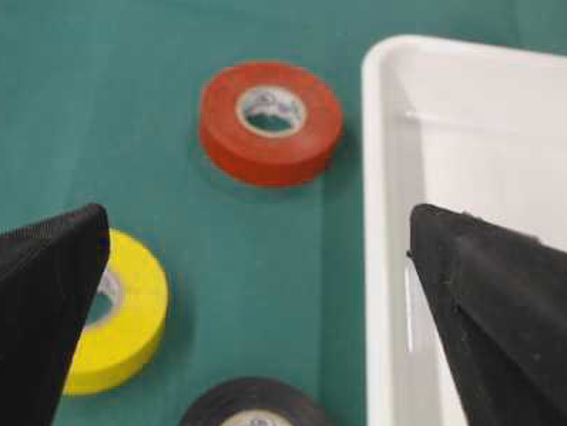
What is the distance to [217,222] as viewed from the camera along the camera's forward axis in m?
0.44

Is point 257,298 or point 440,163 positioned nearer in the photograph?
point 257,298

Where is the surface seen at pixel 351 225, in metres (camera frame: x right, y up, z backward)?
(0.033, -0.006, -0.450)

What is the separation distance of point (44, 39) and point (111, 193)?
0.369ft

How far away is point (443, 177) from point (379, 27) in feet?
0.39

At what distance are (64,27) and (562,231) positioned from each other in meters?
0.29

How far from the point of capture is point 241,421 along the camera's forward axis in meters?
0.36

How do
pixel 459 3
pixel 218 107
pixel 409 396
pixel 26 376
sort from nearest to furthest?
pixel 26 376
pixel 409 396
pixel 218 107
pixel 459 3

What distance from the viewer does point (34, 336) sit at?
0.13 meters

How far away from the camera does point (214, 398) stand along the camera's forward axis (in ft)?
1.20

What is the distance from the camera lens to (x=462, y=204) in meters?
0.47

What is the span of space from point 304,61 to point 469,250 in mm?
404

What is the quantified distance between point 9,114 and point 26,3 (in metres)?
0.09

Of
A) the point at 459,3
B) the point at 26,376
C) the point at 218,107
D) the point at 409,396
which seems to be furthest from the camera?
the point at 459,3

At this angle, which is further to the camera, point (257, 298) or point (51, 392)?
point (257, 298)

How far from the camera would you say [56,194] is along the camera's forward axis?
43.3 cm

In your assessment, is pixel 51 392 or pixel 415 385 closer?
pixel 51 392

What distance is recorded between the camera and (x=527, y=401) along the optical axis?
124 mm

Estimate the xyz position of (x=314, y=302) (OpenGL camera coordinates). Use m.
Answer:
(0.014, -0.041, -0.419)

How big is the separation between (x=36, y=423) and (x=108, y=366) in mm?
247

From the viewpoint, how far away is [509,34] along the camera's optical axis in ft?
1.85

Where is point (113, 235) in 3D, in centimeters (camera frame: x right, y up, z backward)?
(-7.5, -1.0, -40.4)

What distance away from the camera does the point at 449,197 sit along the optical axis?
1.543ft
